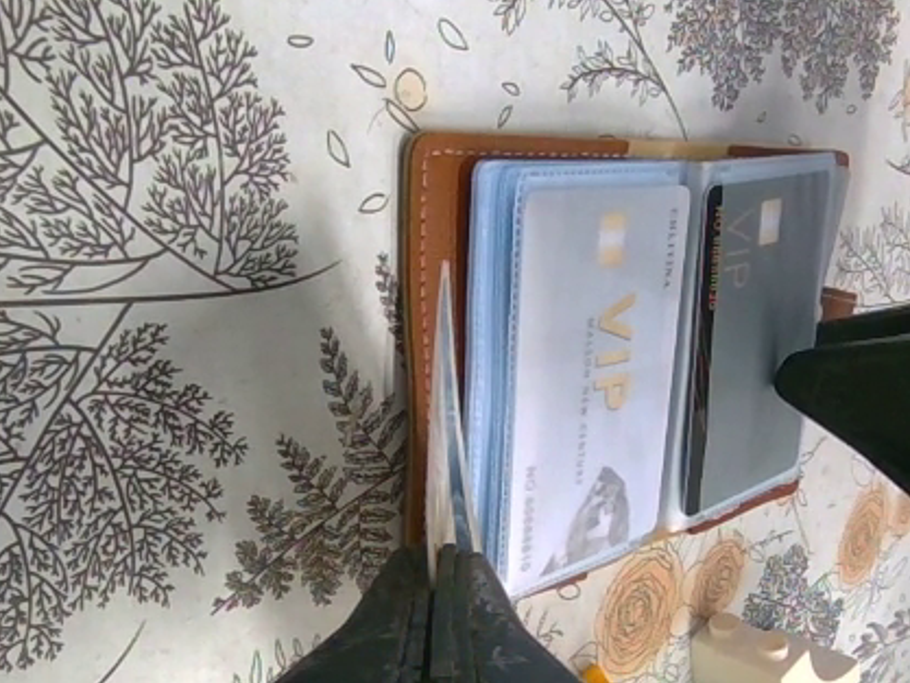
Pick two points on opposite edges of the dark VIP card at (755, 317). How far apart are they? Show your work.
True size ≈ 8.5 cm
Edge pixels: (738, 496), (769, 179)
Size in pixels = √((769 − 738)² + (496 − 179)²) = 319 px
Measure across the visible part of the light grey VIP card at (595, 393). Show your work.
True size ≈ 8.7 cm
Edge pixels: (587, 565), (605, 188)
Size in pixels = √((605 − 587)² + (565 − 188)²) = 377 px
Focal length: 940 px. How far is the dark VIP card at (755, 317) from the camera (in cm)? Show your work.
Depth = focal length × true size / size in pixels = 940 × 8.5 / 319 = 25.0 cm
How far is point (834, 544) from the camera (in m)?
0.349
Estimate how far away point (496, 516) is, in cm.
20.0
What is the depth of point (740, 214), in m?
0.225
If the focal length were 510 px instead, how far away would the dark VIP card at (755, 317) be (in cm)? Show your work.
Depth = focal length × true size / size in pixels = 510 × 8.5 / 319 = 13.6 cm
